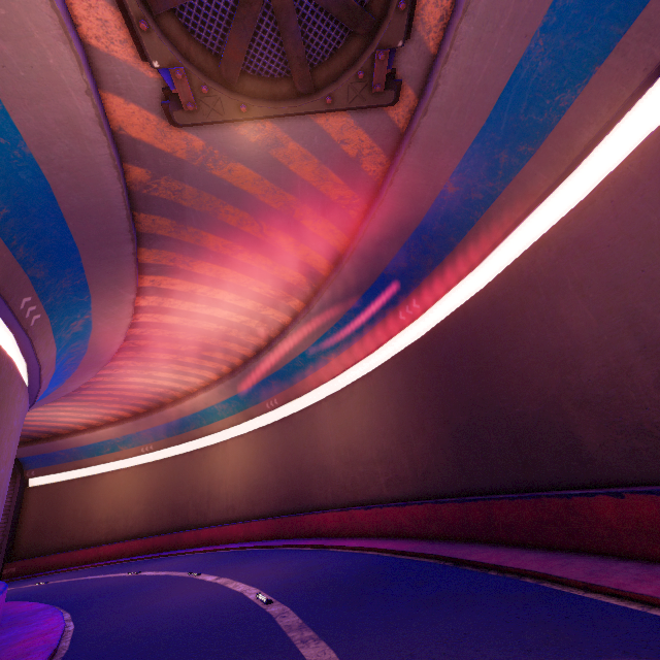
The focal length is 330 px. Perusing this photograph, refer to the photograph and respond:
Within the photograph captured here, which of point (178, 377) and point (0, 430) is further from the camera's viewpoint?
point (178, 377)

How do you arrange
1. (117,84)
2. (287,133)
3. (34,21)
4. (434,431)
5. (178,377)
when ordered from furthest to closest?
1. (178,377)
2. (434,431)
3. (287,133)
4. (117,84)
5. (34,21)

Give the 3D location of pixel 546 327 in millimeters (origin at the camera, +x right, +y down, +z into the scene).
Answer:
(5994, -72, 9156)

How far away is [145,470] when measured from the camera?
31.7 m

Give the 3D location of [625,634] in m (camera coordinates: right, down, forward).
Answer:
(4.10, 4.23, 4.58)

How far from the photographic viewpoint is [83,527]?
103 ft

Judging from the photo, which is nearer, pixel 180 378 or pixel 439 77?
pixel 439 77

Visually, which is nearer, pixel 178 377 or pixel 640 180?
pixel 640 180

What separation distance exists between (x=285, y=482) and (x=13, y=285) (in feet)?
62.1

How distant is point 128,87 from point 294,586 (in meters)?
14.4

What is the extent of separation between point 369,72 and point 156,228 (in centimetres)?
855

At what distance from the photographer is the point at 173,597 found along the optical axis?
11.6 metres

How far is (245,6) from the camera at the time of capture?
6.58 m

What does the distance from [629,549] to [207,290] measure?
16.6 m

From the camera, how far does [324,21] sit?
7.19 meters

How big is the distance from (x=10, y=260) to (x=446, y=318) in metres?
13.7

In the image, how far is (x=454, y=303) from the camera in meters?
13.0

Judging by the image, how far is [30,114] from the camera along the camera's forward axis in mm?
6969

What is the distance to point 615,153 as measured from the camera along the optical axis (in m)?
7.57

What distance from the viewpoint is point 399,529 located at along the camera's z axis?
1416cm

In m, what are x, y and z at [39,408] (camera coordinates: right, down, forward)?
(-23.05, 6.26, 26.20)

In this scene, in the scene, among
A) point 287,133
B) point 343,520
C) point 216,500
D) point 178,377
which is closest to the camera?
point 287,133

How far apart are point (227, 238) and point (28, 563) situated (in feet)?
125
